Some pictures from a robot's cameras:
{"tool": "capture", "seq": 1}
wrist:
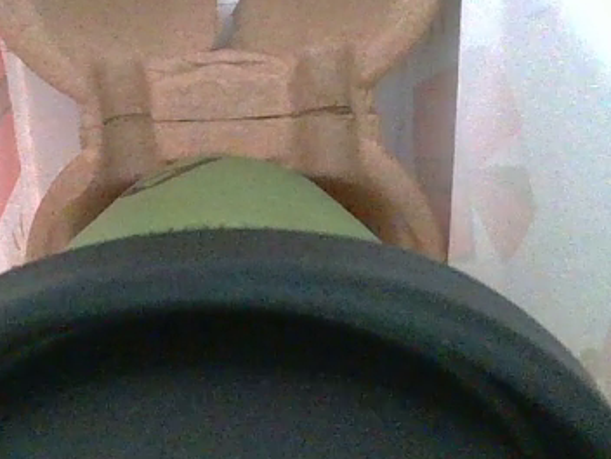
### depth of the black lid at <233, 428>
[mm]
53

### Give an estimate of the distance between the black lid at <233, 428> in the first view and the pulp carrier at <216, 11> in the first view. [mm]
132

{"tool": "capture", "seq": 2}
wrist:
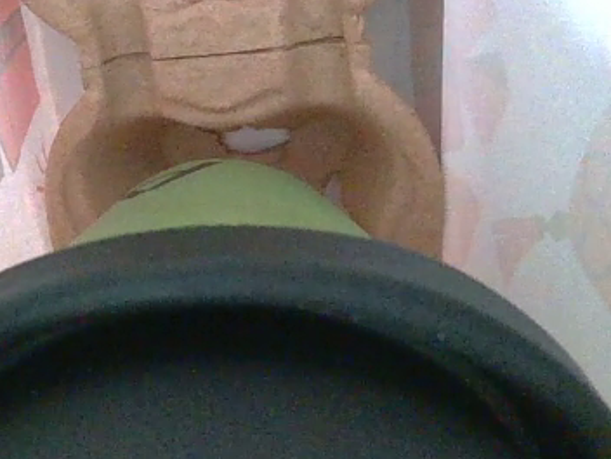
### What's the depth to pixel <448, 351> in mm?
58

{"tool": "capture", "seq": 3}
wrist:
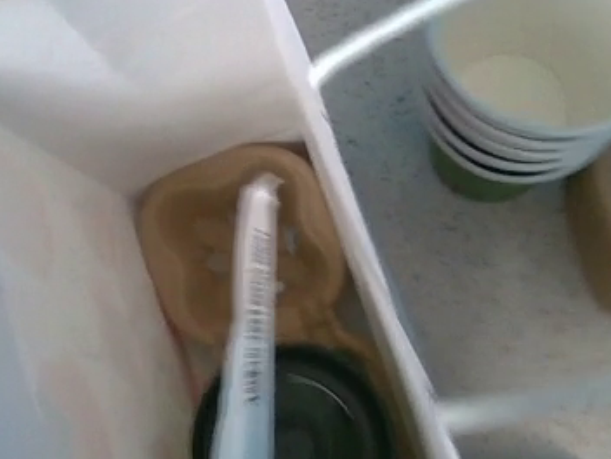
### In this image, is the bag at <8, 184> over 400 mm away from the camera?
No.

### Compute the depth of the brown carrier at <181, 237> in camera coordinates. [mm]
386

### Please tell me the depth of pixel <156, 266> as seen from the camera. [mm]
376

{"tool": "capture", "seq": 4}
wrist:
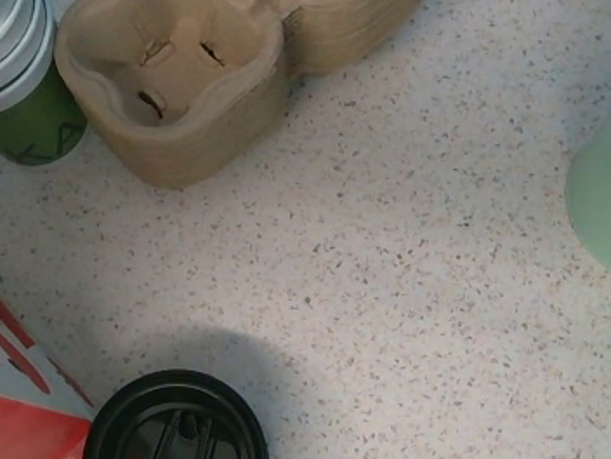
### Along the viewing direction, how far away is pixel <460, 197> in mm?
416

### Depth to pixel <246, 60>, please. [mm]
365

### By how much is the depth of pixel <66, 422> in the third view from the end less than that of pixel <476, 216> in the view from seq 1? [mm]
138

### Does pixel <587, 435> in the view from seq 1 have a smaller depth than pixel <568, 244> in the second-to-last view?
Yes.

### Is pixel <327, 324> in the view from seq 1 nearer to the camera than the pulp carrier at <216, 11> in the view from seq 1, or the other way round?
pixel <327, 324> in the view from seq 1

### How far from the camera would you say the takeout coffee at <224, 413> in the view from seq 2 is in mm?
48

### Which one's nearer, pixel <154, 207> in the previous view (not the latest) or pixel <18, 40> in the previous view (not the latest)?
pixel <18, 40> in the previous view (not the latest)

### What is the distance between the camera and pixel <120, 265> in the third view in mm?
333

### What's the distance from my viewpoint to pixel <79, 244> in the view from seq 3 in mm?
289

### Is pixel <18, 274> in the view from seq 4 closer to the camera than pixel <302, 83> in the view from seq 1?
No.

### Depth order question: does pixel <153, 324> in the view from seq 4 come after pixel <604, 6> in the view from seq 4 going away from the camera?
No.

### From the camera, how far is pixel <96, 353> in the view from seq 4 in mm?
386

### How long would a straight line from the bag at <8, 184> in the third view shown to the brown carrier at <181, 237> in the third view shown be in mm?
155

